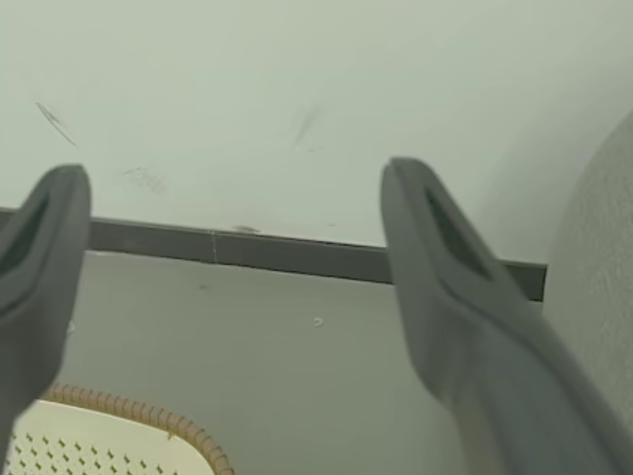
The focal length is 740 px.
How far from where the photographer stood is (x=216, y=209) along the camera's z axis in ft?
2.37

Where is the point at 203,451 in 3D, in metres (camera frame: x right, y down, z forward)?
(-0.069, 0.130, 0.459)

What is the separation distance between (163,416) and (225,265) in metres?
0.31

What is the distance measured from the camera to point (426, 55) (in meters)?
0.57

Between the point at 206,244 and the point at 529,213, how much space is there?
30.4cm

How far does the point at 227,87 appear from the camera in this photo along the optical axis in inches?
24.46

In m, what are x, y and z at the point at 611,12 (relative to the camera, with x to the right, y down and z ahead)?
(0.200, -0.154, 0.528)

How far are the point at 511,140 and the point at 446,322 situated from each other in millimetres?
548

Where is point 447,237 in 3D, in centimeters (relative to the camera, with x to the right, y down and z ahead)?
(1.6, 0.0, 9.9)

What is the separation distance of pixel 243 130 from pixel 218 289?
176 millimetres

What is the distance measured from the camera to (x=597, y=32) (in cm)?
53.8

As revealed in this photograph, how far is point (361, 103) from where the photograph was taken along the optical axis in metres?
0.61

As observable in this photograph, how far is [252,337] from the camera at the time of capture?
2.299 feet

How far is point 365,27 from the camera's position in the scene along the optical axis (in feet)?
1.85

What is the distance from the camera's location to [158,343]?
0.70 m

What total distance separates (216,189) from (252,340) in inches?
5.68

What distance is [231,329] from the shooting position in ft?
2.33

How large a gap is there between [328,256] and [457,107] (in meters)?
0.20
